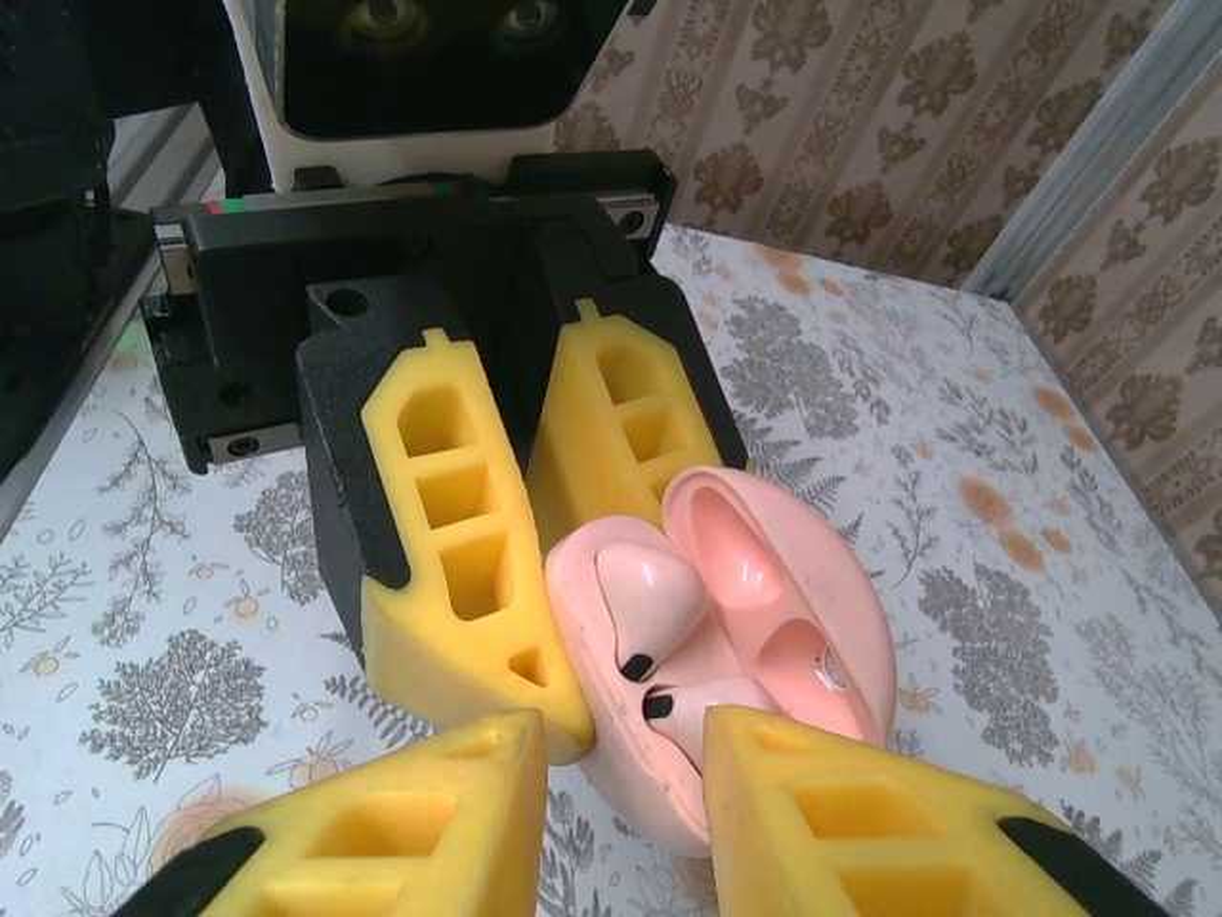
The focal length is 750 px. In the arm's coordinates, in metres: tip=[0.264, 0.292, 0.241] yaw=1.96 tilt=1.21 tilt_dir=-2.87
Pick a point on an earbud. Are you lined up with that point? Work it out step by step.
Earbud: at (655, 593)
Spot straight below the gripper: (626, 742)
Error right in the image ~ 0.001 m
Error up in the image ~ 0.016 m
Image right, in the arm's axes = (cos(yaw), sin(yaw)) = (cos(1.96), sin(1.96)) = (-0.379, 0.925)
Image up, in the arm's axes = (-sin(yaw), cos(yaw)) = (-0.925, -0.379)
Move = error right * image right + error up * image up = 0.001 * (-0.379, 0.925) + 0.016 * (-0.925, -0.379) = (-0.015, -0.005) m
Goal = tip + move = (0.264, 0.292) + (-0.015, -0.005) = (0.249, 0.287) m
Distance to move = sqrt((-0.015)**2 + (-0.005)**2) = 0.016 m
Lined up (within 0.02 m)? 0.016 < 0.02, so yes
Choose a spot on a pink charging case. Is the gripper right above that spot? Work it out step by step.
Pink charging case: at (791, 621)
Spot straight below the gripper: (626, 742)
Error right in the image ~ 0.021 m
Error up in the image ~ 0.015 m
Image right, in the arm's axes = (cos(yaw), sin(yaw)) = (cos(1.96), sin(1.96)) = (-0.379, 0.925)
Image up, in the arm's axes = (-sin(yaw), cos(yaw)) = (-0.925, -0.379)
Move = error right * image right + error up * image up = 0.021 * (-0.379, 0.925) + 0.015 * (-0.925, -0.379) = (-0.022, 0.014) m
Goal = tip + move = (0.264, 0.292) + (-0.022, 0.014) = (0.242, 0.306) m
Distance to move = sqrt((-0.022)**2 + 0.014**2) = 0.026 m
Lined up (within 0.02 m)? 0.026 >= 0.02, so no
